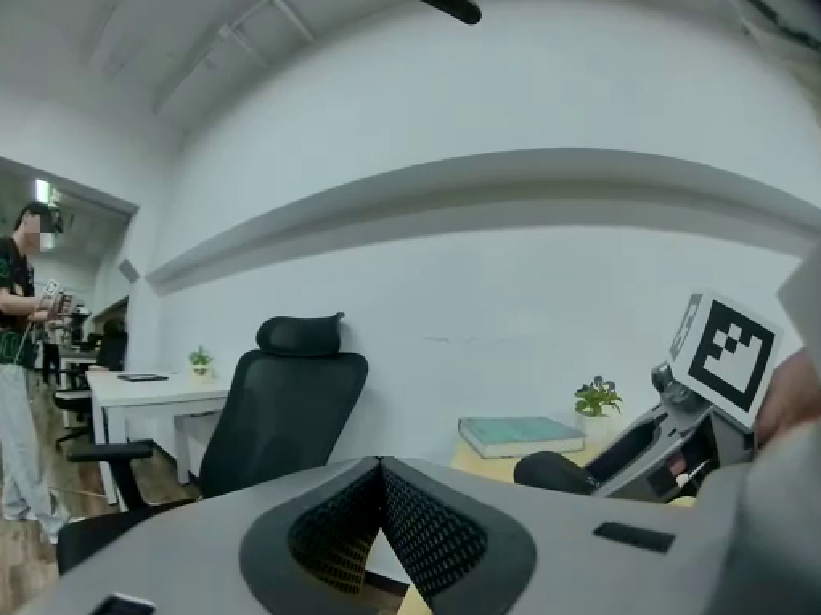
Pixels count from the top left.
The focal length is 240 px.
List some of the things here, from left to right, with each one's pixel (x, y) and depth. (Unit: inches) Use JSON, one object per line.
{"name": "small potted plant", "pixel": [201, 362], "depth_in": 43.8}
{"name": "black office chair", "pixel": [290, 400], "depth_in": 27.1}
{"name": "teal book", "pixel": [497, 437], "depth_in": 17.7}

